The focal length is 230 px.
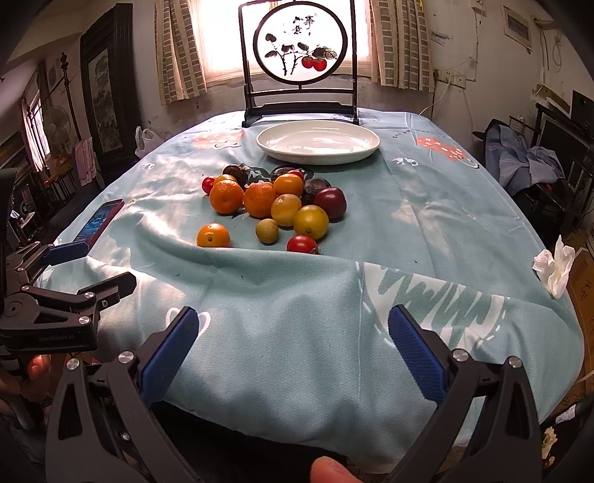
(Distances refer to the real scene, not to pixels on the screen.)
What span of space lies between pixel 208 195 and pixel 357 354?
31.7 cm

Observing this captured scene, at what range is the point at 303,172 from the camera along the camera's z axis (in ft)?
1.205

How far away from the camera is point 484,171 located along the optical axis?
374 mm

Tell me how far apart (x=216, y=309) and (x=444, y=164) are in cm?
46.9

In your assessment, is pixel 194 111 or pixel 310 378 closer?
pixel 310 378

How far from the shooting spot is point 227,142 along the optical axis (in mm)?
530

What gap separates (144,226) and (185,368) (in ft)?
0.735

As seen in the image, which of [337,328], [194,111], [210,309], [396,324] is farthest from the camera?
[194,111]

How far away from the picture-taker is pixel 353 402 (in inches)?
4.48

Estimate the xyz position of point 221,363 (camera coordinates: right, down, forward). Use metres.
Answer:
(-0.054, 0.088, 0.140)

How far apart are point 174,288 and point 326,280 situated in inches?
5.65

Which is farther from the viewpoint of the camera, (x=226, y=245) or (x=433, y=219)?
(x=433, y=219)

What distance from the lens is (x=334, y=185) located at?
0.335 m

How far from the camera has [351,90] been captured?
57.0cm

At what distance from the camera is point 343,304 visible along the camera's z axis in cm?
16.1

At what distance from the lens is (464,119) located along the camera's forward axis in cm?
95.4

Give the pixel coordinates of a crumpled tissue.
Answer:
(555, 266)

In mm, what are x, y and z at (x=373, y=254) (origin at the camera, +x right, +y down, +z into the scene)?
(78, 13, 226)
